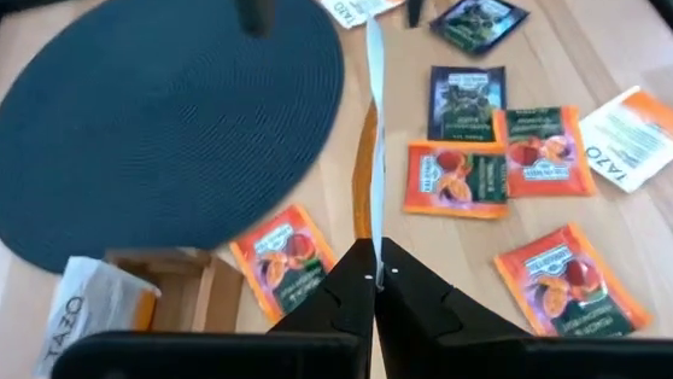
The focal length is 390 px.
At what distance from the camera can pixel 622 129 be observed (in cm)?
30.0

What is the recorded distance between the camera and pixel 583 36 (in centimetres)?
35.2

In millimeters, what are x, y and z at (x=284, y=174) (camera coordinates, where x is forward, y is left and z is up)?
(333, 45, 13)

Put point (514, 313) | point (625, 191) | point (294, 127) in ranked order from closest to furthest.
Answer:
1. point (514, 313)
2. point (625, 191)
3. point (294, 127)

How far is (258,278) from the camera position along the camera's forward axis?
0.969 feet

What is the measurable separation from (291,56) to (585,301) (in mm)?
327

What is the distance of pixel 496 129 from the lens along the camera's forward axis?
12.59 inches

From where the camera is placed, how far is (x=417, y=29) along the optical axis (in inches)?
15.27

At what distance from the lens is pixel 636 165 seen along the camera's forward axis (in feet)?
0.936

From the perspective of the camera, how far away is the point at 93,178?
36.3 centimetres

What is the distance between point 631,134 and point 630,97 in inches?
1.45

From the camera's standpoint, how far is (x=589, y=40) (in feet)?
1.146

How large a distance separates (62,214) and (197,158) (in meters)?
0.132

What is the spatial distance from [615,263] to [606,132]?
106 mm

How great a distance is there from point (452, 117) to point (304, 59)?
0.521ft

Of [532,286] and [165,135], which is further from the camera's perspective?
[165,135]

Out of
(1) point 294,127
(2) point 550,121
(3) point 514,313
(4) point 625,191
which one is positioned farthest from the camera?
(1) point 294,127

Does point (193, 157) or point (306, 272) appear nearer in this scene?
point (306, 272)

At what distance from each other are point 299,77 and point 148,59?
0.179 meters

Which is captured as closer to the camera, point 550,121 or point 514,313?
point 514,313

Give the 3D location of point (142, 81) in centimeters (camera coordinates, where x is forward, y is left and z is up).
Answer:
(41.1, 20.5, 11.4)

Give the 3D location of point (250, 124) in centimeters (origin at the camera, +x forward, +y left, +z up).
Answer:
(36.4, 8.0, 6.0)

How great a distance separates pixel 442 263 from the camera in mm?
282
